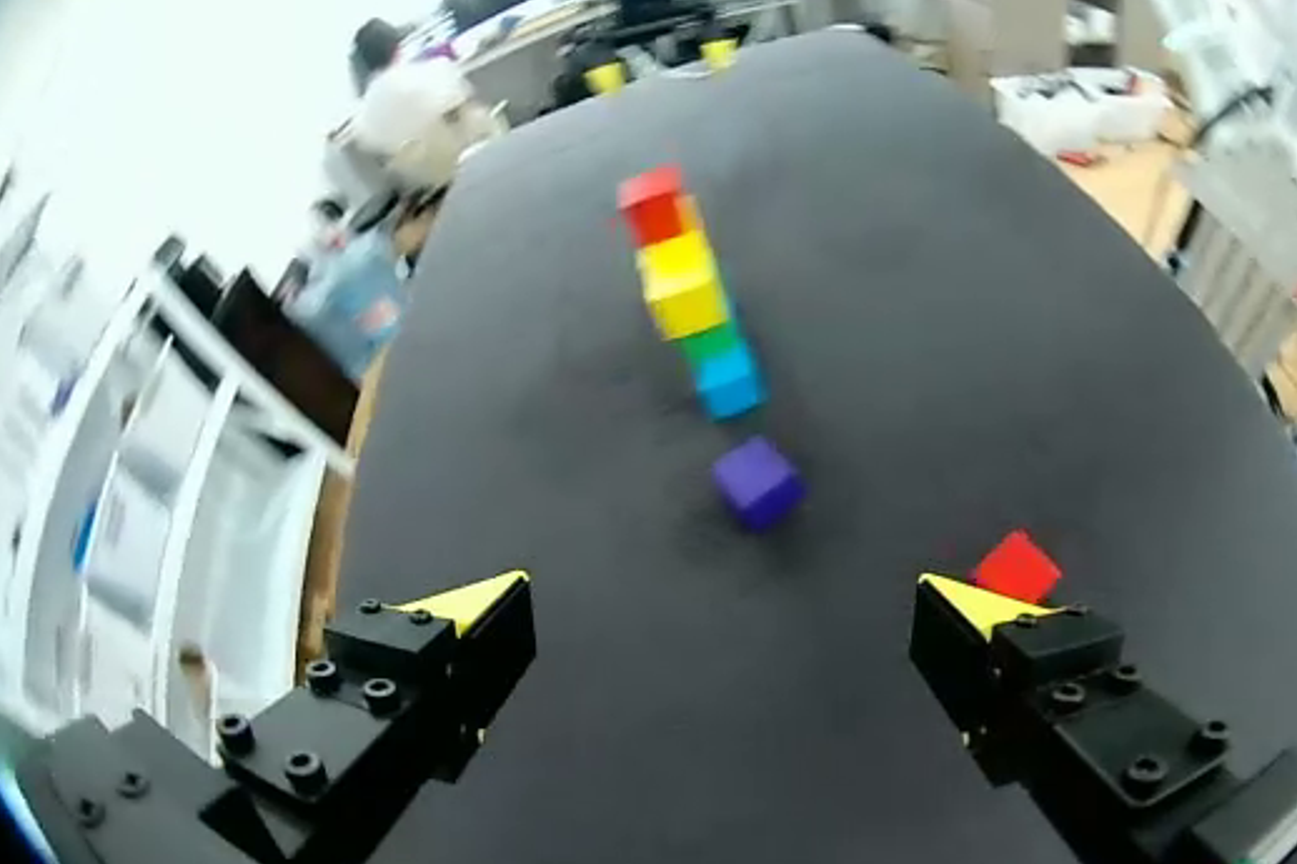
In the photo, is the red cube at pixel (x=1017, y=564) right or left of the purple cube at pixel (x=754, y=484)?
right
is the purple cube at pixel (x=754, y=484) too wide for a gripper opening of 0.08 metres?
no
